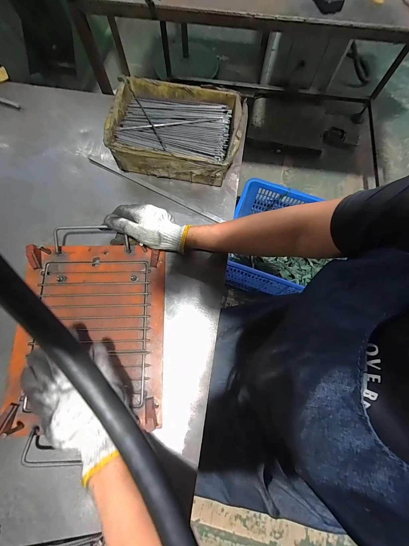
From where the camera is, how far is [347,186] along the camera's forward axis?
1302 mm

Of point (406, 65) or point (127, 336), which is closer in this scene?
point (127, 336)

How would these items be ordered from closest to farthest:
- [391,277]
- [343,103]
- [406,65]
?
[391,277] < [343,103] < [406,65]

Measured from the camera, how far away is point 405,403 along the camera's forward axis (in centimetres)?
17.5

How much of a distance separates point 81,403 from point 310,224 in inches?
15.42

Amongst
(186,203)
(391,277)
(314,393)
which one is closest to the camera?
(391,277)

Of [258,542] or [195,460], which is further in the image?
[258,542]

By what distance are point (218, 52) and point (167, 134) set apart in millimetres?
1635

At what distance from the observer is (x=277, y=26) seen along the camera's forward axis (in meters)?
0.53

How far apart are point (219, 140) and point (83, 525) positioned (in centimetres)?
67.1

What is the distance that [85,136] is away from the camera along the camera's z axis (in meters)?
0.53

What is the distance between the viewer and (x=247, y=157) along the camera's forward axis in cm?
135.6

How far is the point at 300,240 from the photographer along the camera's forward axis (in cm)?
35.4

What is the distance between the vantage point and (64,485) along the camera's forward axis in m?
0.34

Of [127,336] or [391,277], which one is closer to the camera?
[391,277]

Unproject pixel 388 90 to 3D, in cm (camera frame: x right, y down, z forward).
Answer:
(110.7, -109.5, 140.3)

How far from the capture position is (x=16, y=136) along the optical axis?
51.3cm

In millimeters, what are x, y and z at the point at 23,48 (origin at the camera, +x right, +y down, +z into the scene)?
(-1095, -1354, 1408)

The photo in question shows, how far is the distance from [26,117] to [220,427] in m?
0.81

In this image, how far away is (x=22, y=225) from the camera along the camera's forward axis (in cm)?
46.1

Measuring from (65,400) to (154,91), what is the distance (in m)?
0.58

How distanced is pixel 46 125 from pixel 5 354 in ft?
1.62

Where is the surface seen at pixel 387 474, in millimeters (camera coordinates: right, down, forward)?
(128, 140, 162)
